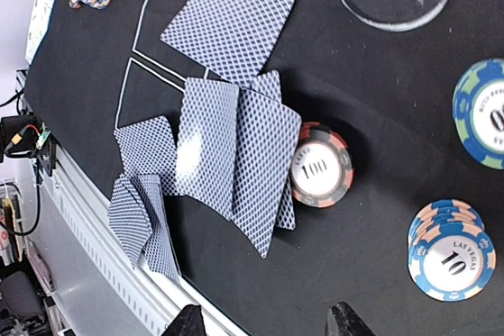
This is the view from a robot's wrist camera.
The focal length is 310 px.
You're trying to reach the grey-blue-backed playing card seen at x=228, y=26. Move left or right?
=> It's left for the grey-blue-backed playing card seen at x=228, y=26.
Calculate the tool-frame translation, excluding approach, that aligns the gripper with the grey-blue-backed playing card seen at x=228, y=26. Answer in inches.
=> The sideways and vertical offset from the gripper's axis to the grey-blue-backed playing card seen at x=228, y=26 is 1 in to the left and 3 in up.
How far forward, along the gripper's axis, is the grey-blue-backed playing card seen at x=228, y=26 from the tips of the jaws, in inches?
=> I'd say 5 in.
